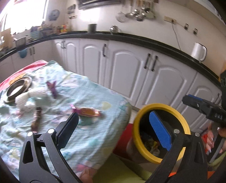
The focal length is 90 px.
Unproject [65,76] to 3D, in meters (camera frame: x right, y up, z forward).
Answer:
(-0.212, 0.057, 0.343)

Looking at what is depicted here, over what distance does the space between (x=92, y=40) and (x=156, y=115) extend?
878 mm

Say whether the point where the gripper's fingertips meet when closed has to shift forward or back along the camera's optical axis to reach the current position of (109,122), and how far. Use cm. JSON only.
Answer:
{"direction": "forward", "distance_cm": 8.0}

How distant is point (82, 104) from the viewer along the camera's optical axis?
0.810ft

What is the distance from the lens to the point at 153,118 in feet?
0.334

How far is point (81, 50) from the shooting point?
88.7 cm

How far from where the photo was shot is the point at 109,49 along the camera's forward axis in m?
0.722

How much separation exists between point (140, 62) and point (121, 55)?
165 mm

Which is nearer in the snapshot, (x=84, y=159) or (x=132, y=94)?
(x=84, y=159)

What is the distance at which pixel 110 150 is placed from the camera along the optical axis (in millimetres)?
163

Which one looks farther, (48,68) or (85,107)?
(48,68)

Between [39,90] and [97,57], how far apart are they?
0.709 metres

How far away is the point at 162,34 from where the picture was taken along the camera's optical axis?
811 millimetres

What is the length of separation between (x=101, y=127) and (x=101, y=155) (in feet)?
0.228

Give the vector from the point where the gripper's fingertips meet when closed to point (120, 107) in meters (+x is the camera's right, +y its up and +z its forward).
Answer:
(0.023, -0.020, 0.128)

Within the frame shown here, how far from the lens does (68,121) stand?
85 millimetres

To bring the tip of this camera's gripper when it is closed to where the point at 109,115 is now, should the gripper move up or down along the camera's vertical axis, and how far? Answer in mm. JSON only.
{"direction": "down", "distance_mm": 36}

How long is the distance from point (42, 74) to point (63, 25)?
1.729m

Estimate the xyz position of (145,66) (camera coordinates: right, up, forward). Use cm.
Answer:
(25.5, 18.1, 63.1)

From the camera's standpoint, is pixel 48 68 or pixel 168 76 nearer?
pixel 48 68

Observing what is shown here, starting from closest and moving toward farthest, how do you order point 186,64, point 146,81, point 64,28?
point 186,64, point 146,81, point 64,28

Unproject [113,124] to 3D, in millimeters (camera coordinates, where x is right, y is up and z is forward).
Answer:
(2, -89, 207)

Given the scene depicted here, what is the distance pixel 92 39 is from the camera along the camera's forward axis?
748 mm

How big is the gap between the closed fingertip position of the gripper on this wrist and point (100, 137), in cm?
8.8

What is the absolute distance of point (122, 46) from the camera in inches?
25.44

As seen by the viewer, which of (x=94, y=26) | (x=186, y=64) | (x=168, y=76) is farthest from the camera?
(x=94, y=26)

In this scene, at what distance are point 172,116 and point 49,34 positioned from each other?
7.652 feet
